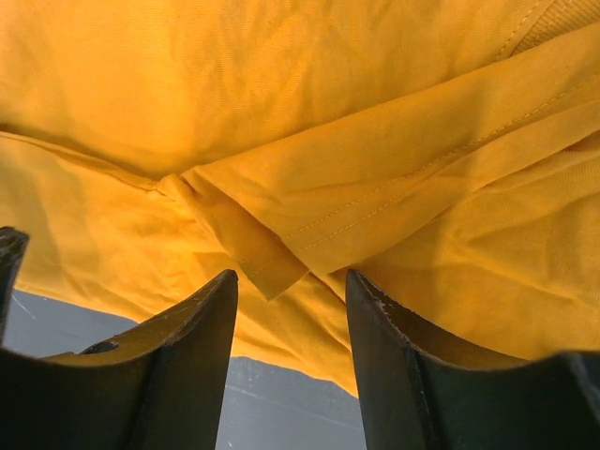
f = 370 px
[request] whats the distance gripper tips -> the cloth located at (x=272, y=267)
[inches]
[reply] 0.4 inches
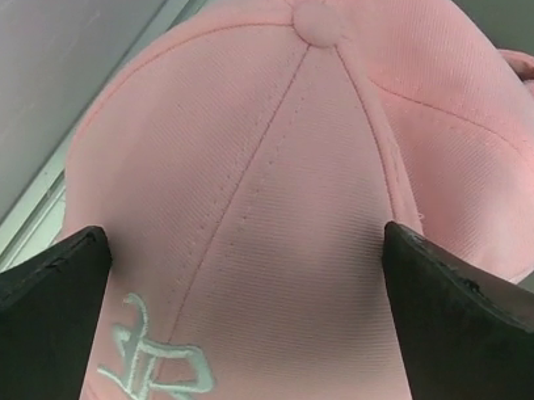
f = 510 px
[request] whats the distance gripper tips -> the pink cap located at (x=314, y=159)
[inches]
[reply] 1.2 inches
